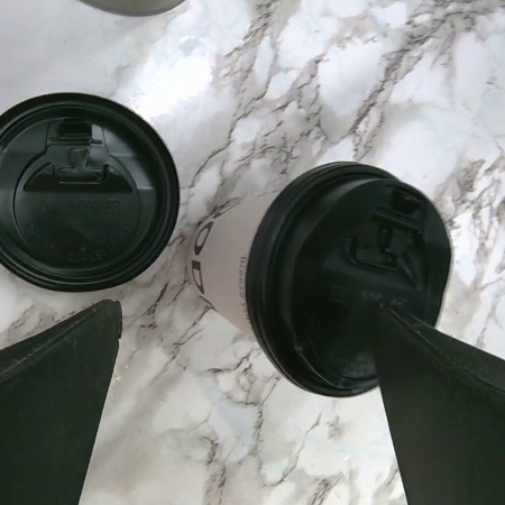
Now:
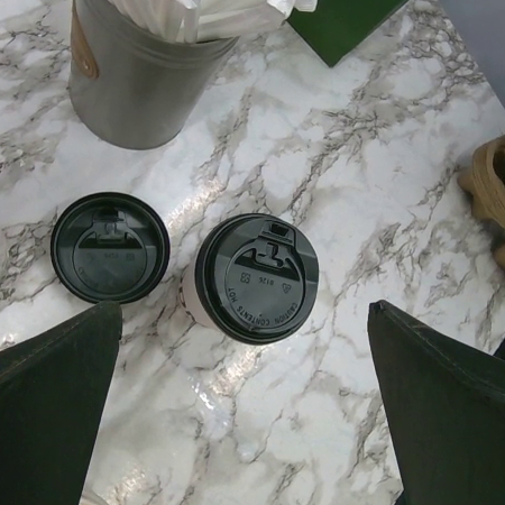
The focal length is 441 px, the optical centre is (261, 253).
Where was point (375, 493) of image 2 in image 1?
hidden
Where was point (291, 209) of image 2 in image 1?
[353, 133]
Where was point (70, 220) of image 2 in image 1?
[5, 140]
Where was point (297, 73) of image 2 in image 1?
out of view
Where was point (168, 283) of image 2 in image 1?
[173, 246]
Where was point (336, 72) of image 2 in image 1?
out of view
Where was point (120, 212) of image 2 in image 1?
[96, 129]
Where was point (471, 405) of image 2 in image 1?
on the gripper
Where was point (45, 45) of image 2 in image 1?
out of view
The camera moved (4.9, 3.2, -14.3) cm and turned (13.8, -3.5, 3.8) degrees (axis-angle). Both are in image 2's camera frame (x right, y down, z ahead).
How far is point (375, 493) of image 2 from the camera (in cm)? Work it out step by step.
In image 1: hidden, so can't triangulate
Depth by eye ≈ 43.8 cm
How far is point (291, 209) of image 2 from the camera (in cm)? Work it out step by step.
In image 1: (353, 133)
Lens distortion: small
Without the rotation = (353, 133) rotated by (-13.8, 3.5, -3.8) degrees = (373, 235)
Shift in x = 373 - 291 = 82 px
Pixels from centre = 373 - 261 = 112 px
Depth = (focal length × move right - pixels from centre × move ahead) / shift = (441 × 4.9 - 112 × (-14.3)) / 82 = (2160.9 - (-1601.6)) / 82 = 3762.5 / 82 = 45.9 cm
